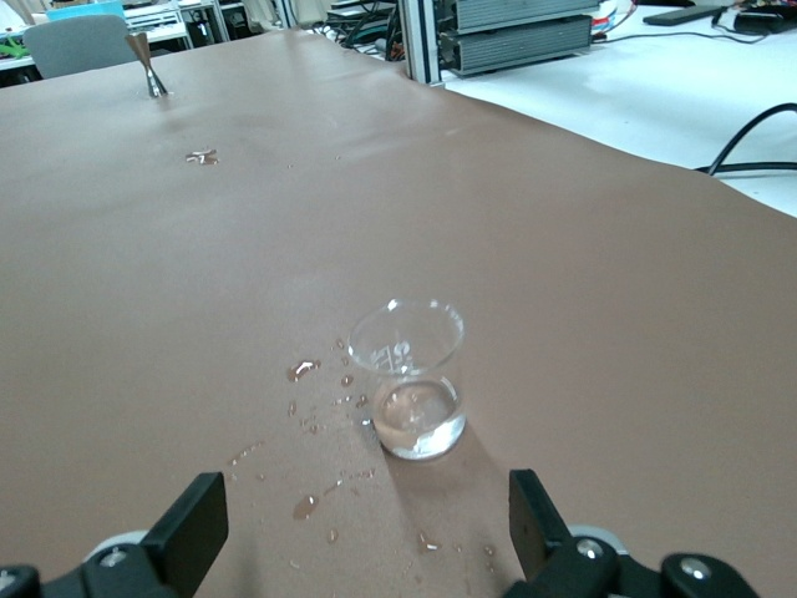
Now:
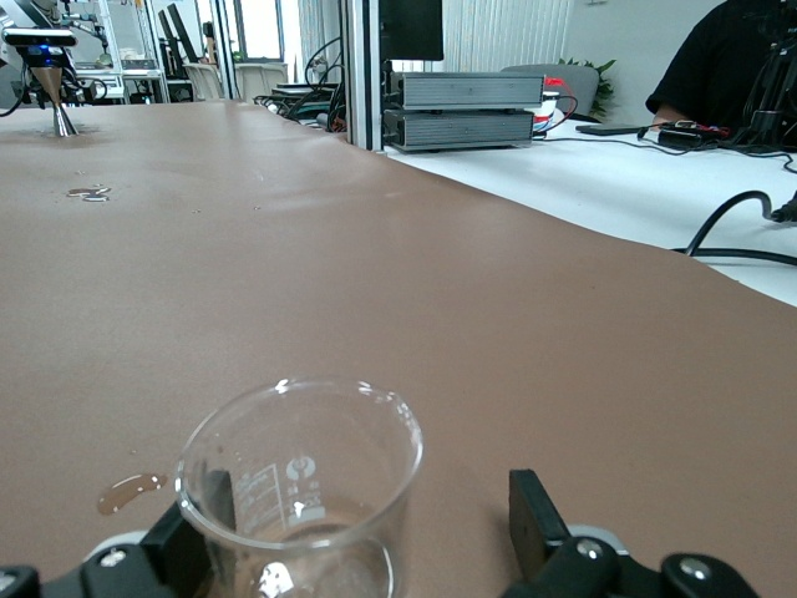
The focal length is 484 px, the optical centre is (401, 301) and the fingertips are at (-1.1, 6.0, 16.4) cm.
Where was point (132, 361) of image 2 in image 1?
[280, 295]
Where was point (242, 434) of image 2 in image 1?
[370, 332]
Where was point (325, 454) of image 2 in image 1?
[414, 341]
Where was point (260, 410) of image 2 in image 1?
[378, 319]
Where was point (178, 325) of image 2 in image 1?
[302, 266]
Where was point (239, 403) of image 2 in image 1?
[367, 316]
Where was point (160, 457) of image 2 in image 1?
[314, 351]
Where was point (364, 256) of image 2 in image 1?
[430, 196]
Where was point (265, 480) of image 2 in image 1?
[384, 355]
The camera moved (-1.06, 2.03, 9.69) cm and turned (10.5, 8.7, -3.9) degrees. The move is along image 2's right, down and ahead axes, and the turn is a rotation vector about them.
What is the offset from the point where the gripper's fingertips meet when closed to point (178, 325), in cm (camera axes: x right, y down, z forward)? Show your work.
Same point in image 1: (302, 266)
Lens distortion: small
Corrected for the turn = (302, 266) rotated by (-10.5, -8.7, 3.9) degrees = (222, 346)
Disparity in x = 222 − 178 = 44 px
Pixels from centre = 222 − 401 = -179 px
Depth = (focal length × move right − pixels from centre × move ahead) ÷ disparity = (484 × (-1.06) − (-179) × 9.69) ÷ 44 = (-513.04 − (-1734.51)) ÷ 44 = 1221.47 ÷ 44 = 27.8 cm
Right of the camera = (x − centre x) × depth ÷ focal length = (178 − 401) × 27.8 ÷ 484 = -12.8 cm
Down from the camera = (y − centre y) × depth ÷ focal length = (325 − 301) × 27.8 ÷ 484 = 1.4 cm
From the fingertips = (right, down, depth) − fingertips = (-12.8, 1.4, 27.8) − (-1.1, 6.0, 16.4) = (-11.7, -4.6, 11.4) cm
Would the fingertips close on that exact spot? no
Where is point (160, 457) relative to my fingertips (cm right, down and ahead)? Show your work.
Same point in image 1: (314, 351)
Lens distortion: small
Corrected for the turn = (314, 351) rotated by (-10.5, -8.7, 3.9) degrees = (224, 438)
Disparity in x = 224 − 160 = 64 px
Pixels from centre = 224 − 401 = -177 px
Depth = (focal length × move right − pixels from centre × move ahead) ÷ disparity = (484 × (-1.06) − (-177) × 9.69) ÷ 64 = (-513.04 − (-1715.13)) ÷ 64 = 1202.09 ÷ 64 = 18.8 cm
Right of the camera = (x − centre x) × depth ÷ focal length = (160 − 401) × 18.8 ÷ 484 = -9.4 cm
Down from the camera = (y − centre y) × depth ÷ focal length = (457 − 301) × 18.8 ÷ 484 = 6.1 cm
From the fingertips = (right, down, depth) − fingertips = (-9.4, 6.1, 18.8) − (-1.1, 6.0, 16.4) = (-8.3, 0.1, 2.4) cm
Would the fingertips close on that exact spot? no
